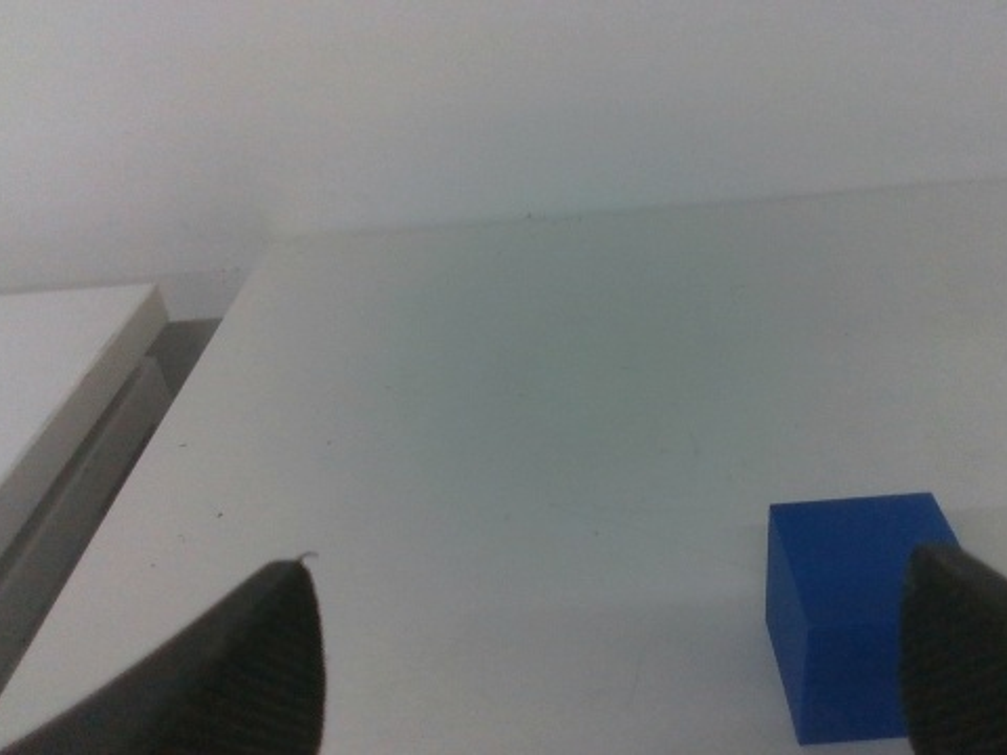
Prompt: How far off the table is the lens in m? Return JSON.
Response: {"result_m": 0.252}

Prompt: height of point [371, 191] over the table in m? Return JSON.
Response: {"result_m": 0.028}

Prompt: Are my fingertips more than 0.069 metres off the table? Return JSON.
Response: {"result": true}

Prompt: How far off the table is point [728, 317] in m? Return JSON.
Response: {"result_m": 0.000}

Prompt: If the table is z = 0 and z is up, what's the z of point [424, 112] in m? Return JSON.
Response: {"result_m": 0.075}

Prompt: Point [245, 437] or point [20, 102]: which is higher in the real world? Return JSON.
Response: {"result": "point [20, 102]"}

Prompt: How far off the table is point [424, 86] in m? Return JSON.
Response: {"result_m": 0.091}

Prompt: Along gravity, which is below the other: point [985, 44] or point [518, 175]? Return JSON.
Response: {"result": "point [518, 175]"}

